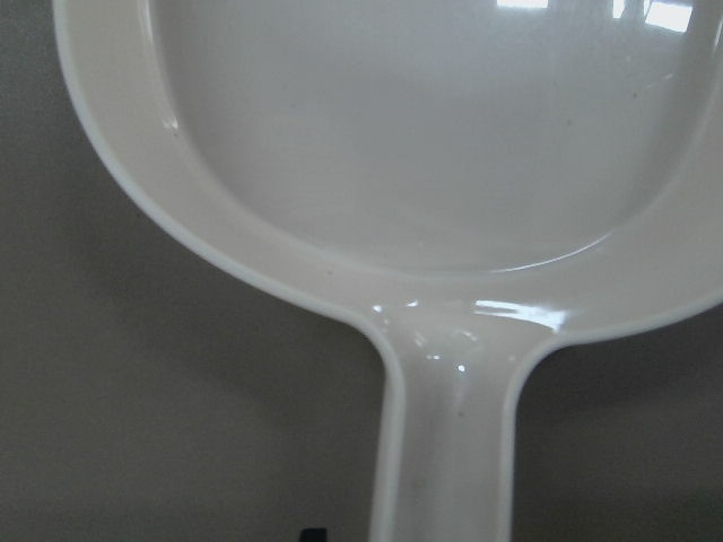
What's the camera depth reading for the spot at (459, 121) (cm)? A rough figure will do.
18 cm
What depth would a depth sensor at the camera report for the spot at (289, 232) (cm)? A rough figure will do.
18 cm
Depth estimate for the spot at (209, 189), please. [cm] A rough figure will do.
18 cm
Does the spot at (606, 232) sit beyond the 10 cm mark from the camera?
yes
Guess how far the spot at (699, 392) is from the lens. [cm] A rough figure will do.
20 cm
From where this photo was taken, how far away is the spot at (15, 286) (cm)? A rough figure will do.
18 cm
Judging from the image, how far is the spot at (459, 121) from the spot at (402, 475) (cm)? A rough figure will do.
12 cm
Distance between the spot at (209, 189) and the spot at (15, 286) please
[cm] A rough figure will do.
7 cm
